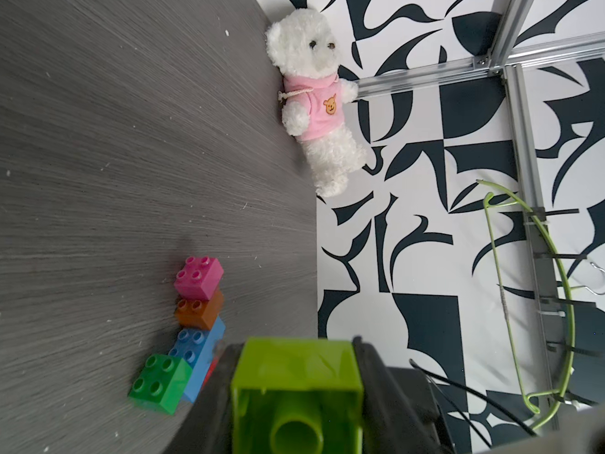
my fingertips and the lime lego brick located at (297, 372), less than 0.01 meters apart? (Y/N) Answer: N
